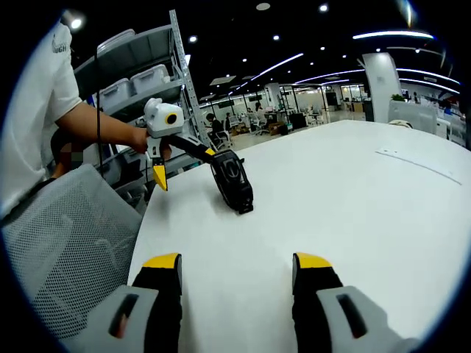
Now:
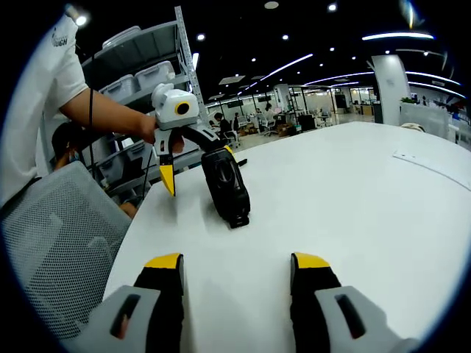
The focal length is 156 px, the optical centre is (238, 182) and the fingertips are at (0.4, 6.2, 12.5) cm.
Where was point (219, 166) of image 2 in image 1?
[228, 164]
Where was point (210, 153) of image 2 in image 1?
[219, 154]
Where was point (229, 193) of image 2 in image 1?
[235, 186]
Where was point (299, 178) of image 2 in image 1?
[293, 173]
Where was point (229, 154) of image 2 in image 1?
[234, 154]
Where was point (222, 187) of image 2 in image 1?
[231, 181]
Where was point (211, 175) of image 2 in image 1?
[221, 172]
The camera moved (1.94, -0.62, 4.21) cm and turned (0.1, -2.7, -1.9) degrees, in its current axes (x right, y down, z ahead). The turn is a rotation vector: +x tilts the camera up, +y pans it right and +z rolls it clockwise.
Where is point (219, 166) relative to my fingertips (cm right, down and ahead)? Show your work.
In image 1: (228, 164)
Lens distortion: small
Corrected for the turn = (228, 164) rotated by (-0.1, 2.7, 1.9) degrees = (236, 164)
Shift in x = 236 − 219 = 17 px
Pixels from centre = 236 − 238 = -2 px
Depth = (focal length × move right − pixels from centre × move ahead) ÷ shift = (156 × 1.94 − (-2) × 4.21) ÷ 17 = (302.64 − (-8.42)) ÷ 17 = 311.06 ÷ 17 = 18.3 cm
Right of the camera = (x − centre x) × depth ÷ focal length = (219 − 238) × 18.3 ÷ 156 = -2.2 cm
Down from the camera = (y − centre y) × depth ÷ focal length = (166 − 182) × 18.3 ÷ 156 = -1.9 cm
From the fingertips = (right, down, depth) − fingertips = (-2.2, -1.9, 18.3) − (0.4, 6.2, 12.5) = (-2.6, -8.1, 5.8) cm
Is that point where the fingertips would close? no
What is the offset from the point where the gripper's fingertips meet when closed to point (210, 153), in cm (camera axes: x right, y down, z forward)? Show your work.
In image 1: (219, 154)
Lens distortion: small
Corrected for the turn = (219, 154) rotated by (-0.1, 2.7, 1.9) degrees = (227, 154)
Shift in x = 227 − 210 = 17 px
Pixels from centre = 227 − 238 = -11 px
Depth = (focal length × move right − pixels from centre × move ahead) ÷ shift = (156 × 1.94 − (-11) × 4.21) ÷ 17 = (302.64 − (-46.31)) ÷ 17 = 348.95 ÷ 17 = 20.5 cm
Right of the camera = (x − centre x) × depth ÷ focal length = (210 − 238) × 20.5 ÷ 156 = -3.7 cm
Down from the camera = (y − centre y) × depth ÷ focal length = (153 − 182) × 20.5 ÷ 156 = -3.8 cm
From the fingertips = (right, down, depth) − fingertips = (-3.7, -3.8, 20.5) − (0.4, 6.2, 12.5) = (-4.1, -10.0, 8.0) cm
Is that point where the fingertips would close? no
